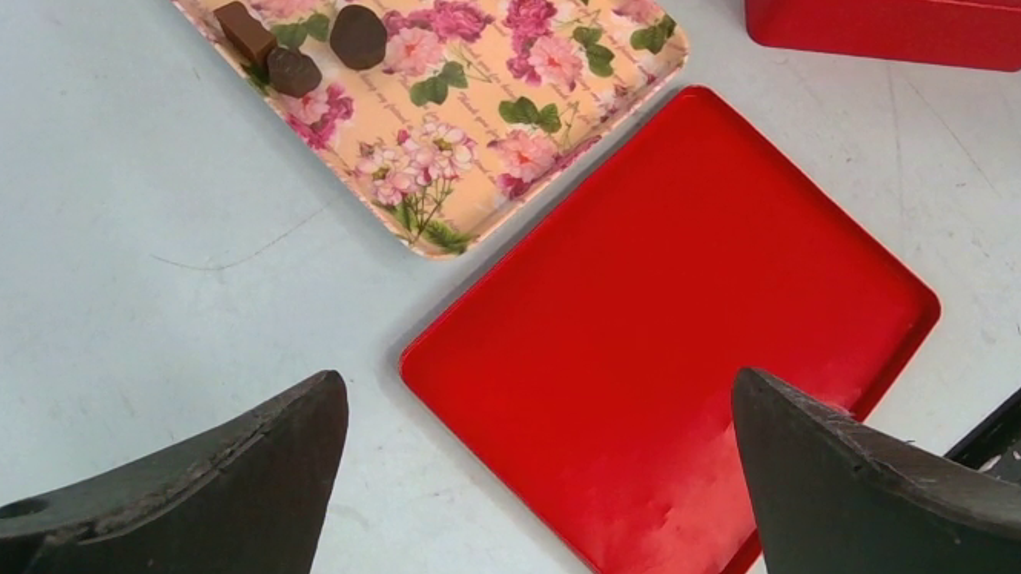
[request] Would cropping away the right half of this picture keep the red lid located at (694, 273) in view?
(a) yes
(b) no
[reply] (b)
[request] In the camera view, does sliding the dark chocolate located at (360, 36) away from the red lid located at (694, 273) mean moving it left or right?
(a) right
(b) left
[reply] (b)
